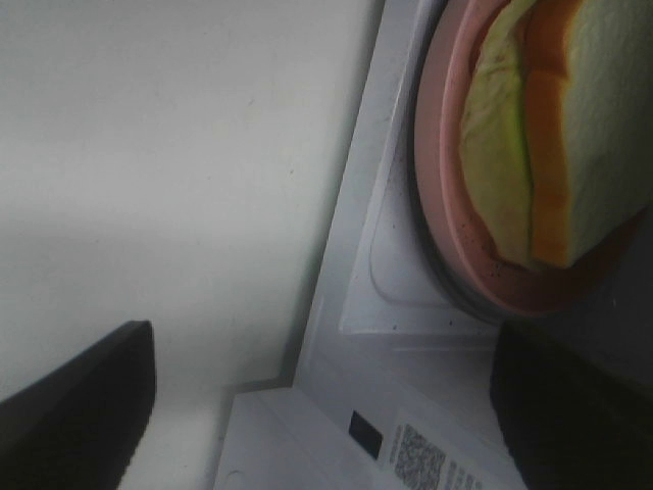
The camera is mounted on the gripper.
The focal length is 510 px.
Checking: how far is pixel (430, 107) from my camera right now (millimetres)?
222 mm or so.
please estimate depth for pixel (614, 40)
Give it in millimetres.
Somewhere near 248 mm.
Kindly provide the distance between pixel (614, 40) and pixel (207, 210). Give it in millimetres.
The distance is about 217 mm.
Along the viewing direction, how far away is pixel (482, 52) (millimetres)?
The depth is 243 mm.
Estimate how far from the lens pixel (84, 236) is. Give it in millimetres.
Maybe 234 mm.
